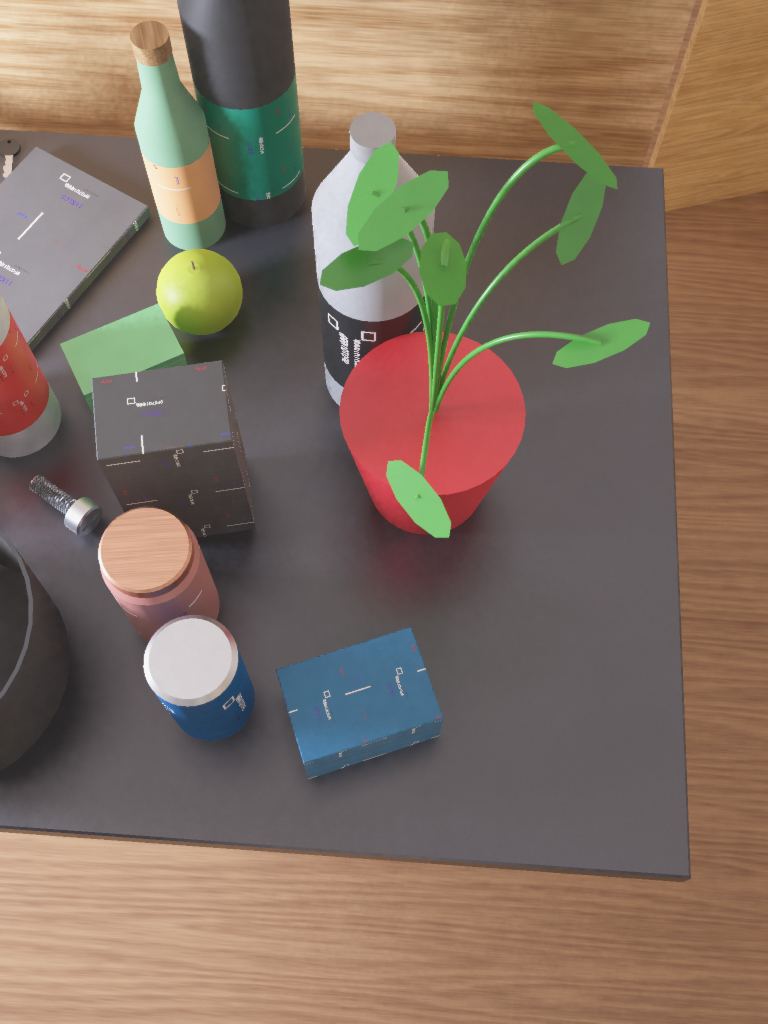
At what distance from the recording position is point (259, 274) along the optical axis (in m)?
1.048

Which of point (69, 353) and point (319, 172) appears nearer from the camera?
point (69, 353)

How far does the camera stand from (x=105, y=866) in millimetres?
1489

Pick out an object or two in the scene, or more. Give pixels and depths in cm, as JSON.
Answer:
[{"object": "bottle", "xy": [175, 145], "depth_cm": 93.0}]

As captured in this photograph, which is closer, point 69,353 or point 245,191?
point 69,353

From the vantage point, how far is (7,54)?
1179 mm

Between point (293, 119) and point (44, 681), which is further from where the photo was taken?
point (293, 119)

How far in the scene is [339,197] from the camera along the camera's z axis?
75.7 cm

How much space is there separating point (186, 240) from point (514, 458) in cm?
37.2

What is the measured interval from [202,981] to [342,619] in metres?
0.761

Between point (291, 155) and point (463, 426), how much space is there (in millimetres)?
338

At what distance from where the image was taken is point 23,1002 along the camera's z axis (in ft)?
4.666

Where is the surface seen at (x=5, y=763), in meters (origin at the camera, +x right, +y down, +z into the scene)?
(-0.291, 0.194, 0.855)

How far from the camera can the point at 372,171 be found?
2.117ft

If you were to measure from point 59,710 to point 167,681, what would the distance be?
0.163 meters

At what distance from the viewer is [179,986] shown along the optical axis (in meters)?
1.431

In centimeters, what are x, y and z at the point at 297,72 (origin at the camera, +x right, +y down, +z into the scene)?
(-9.1, -46.4, 117.4)

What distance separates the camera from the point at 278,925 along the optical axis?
1461 millimetres
